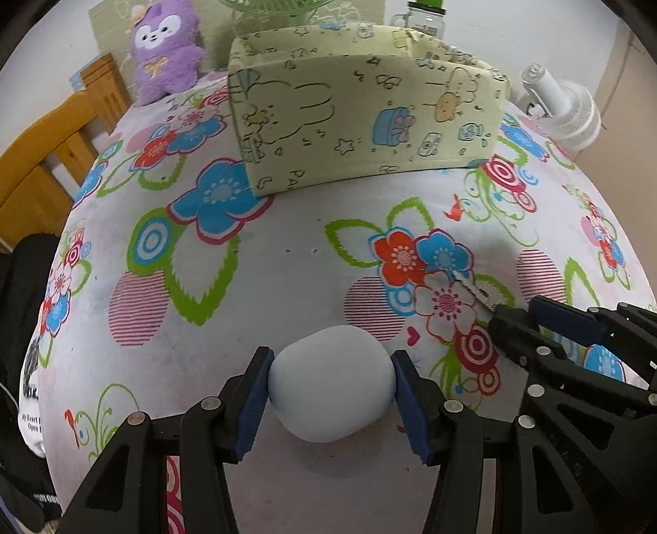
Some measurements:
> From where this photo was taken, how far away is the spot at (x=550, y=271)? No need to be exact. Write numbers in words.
fifteen centimetres
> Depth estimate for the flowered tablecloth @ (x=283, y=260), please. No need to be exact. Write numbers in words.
sixteen centimetres
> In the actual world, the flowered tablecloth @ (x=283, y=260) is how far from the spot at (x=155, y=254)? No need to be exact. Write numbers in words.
ten centimetres
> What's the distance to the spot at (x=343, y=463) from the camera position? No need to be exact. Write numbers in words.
ten centimetres
